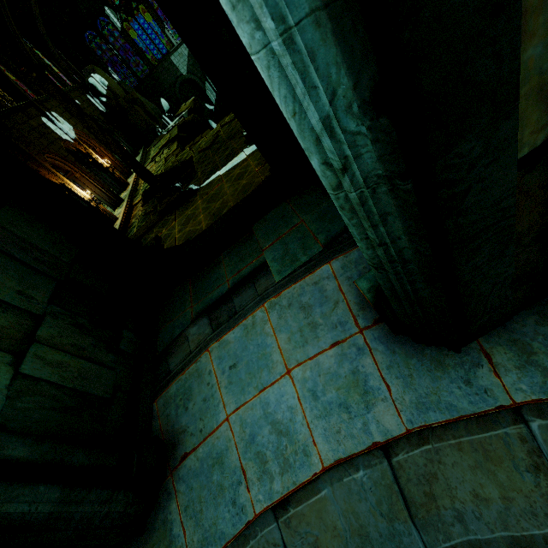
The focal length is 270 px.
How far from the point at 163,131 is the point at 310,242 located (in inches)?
1264

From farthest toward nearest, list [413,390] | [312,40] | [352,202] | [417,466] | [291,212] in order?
[291,212]
[413,390]
[417,466]
[352,202]
[312,40]

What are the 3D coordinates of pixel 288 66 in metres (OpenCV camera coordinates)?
(0.05, -0.65, 0.86)

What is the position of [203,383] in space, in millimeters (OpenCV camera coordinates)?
(-918, 1419, 3562)

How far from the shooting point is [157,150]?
2433 centimetres

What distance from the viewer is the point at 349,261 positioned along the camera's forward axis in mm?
3340

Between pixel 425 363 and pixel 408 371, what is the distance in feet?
0.50

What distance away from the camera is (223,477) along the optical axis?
2.71 metres

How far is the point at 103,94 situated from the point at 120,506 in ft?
115

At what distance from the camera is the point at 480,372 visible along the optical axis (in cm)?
205

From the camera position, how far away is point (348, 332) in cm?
282

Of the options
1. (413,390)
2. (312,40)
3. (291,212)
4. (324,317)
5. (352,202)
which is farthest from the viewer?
(291,212)

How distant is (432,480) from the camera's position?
6.14 ft

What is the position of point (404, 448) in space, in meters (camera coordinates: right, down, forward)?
(0.98, 1.31, 2.05)

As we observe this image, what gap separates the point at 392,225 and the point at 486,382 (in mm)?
1583

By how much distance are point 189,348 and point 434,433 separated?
3233mm

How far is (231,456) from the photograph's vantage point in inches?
109

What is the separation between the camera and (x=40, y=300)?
11.8ft

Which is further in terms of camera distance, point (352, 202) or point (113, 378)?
point (113, 378)

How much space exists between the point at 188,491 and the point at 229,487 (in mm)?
548

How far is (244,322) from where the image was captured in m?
3.77

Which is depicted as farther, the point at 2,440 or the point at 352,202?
the point at 2,440

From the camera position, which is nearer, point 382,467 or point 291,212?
point 382,467
